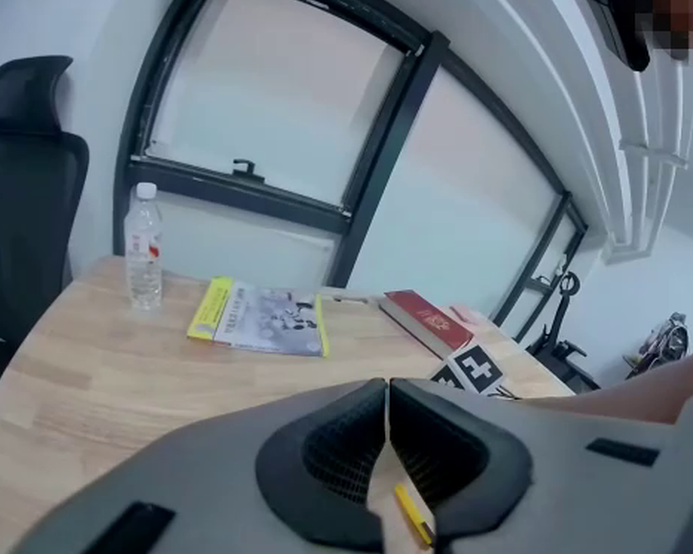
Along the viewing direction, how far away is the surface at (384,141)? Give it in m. 0.790
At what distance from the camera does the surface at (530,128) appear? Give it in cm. 91.0
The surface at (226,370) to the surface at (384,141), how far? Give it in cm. 88.5
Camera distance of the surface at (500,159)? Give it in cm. 105.3
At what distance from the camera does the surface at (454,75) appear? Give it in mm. 749
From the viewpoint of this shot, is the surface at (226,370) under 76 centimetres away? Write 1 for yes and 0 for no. 1
